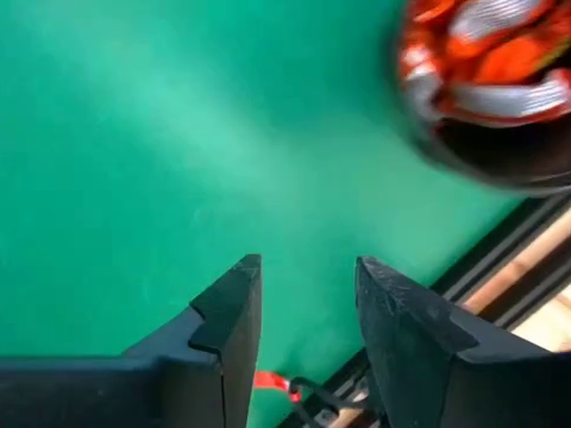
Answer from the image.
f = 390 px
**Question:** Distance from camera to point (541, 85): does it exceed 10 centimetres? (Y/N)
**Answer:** Y

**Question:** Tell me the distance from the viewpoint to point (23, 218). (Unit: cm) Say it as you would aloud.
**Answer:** Thirty-two centimetres

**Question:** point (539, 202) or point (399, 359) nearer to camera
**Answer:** Point (399, 359)

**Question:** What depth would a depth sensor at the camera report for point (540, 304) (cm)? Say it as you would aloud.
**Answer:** Thirty-two centimetres

